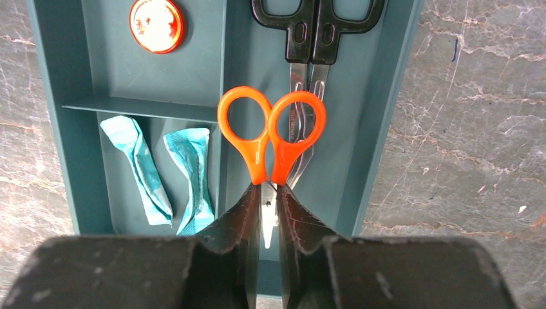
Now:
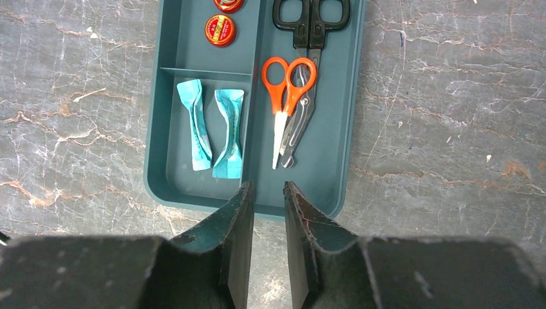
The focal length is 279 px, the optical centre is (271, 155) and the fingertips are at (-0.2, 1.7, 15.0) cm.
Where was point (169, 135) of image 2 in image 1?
[105, 181]
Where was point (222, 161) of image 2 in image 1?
[188, 222]
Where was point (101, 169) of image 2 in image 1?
[18, 219]
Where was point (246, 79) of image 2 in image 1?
[210, 113]
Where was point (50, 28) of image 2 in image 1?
out of view
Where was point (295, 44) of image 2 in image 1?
[289, 56]
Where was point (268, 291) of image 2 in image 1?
out of view
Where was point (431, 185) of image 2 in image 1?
[446, 236]
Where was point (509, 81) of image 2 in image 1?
out of view
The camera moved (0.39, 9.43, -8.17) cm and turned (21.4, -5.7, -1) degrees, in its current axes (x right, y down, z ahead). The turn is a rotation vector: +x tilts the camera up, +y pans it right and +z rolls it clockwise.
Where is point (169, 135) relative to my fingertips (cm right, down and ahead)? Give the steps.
In image 1: (105, 181)
Lens distortion: small
Without the rotation = (105, 181) rotated by (-21.4, 5.7, 1) degrees = (124, 288)
Disparity in y = 288 - 135 = 153 px
Pixels from centre = 288 - 155 = 133 px
Depth = (focal length * move down - pixels from centre * move ahead) / disparity = (279 * 9.43 - 133 * (-8.17)) / 153 = (2630.97 - (-1086.61)) / 153 = 3717.58 / 153 = 24.3 cm
Right of the camera = (x - centre x) * depth / focal length = (169 - 271) * 24.3 / 279 = -8.9 cm
Down from the camera = (y - centre y) * depth / focal length = (135 - 155) * 24.3 / 279 = -1.7 cm
Offset = (right, down, depth) - fingertips = (-8.9, -1.7, 24.3) - (-0.2, 1.7, 15.0) = (-8.7, -3.4, 9.3) cm
Would the fingertips close on that exact spot? no
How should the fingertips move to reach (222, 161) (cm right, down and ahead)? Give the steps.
In image 1: (188, 222)
Lens distortion: small
Without the rotation = (188, 222) rotated by (-21.4, 5.7, 1) degrees = (203, 344)
Disparity in y = 344 - 161 = 183 px
Pixels from centre = 344 - 155 = 189 px
Depth = (focal length * move down - pixels from centre * move ahead) / disparity = (279 * 9.43 - 189 * (-8.17)) / 183 = (2630.97 - (-1544.13)) / 183 = 4175.1 / 183 = 22.8 cm
Right of the camera = (x - centre x) * depth / focal length = (222 - 271) * 22.8 / 279 = -4.0 cm
Down from the camera = (y - centre y) * depth / focal length = (161 - 155) * 22.8 / 279 = 0.5 cm
Offset = (right, down, depth) - fingertips = (-4.0, 0.5, 22.8) - (-0.2, 1.7, 15.0) = (-3.8, -1.2, 7.8) cm
Would the fingertips close on that exact spot? no
